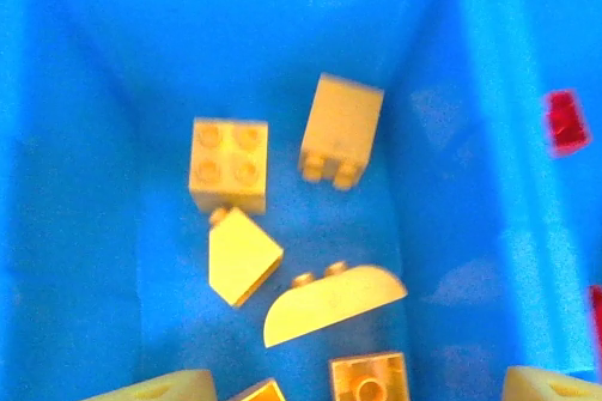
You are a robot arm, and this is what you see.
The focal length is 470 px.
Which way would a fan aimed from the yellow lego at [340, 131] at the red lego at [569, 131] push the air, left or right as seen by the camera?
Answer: right
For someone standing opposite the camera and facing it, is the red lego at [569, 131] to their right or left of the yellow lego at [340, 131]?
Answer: left
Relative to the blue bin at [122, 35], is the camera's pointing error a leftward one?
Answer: no
